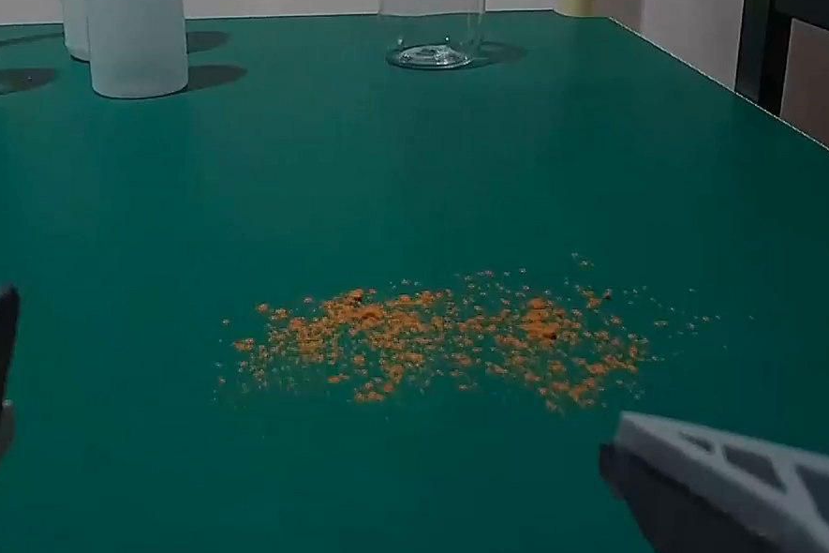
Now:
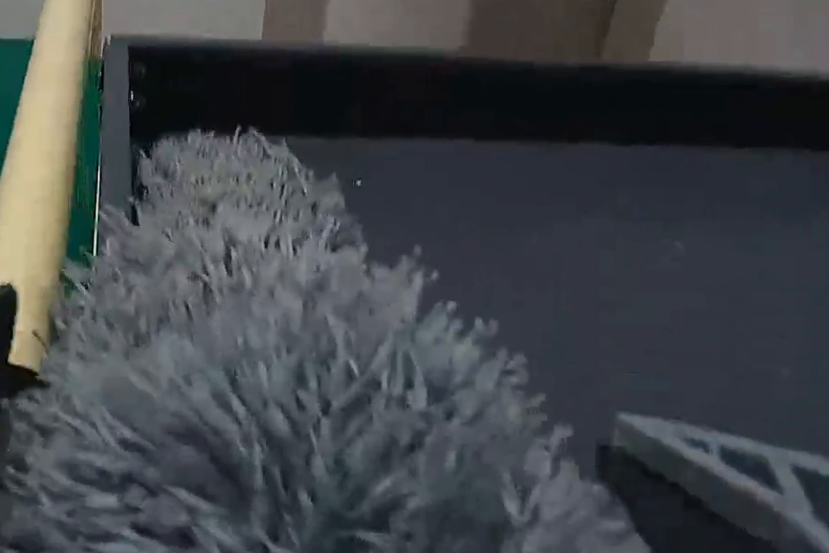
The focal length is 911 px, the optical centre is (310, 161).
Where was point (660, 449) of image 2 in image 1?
on the gripper
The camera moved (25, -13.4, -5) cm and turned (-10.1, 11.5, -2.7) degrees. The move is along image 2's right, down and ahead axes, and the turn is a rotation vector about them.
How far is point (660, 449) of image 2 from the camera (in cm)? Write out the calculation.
Same point in image 1: it moves with the camera, so can't triangulate
Depth by eye ≈ 9.4 cm
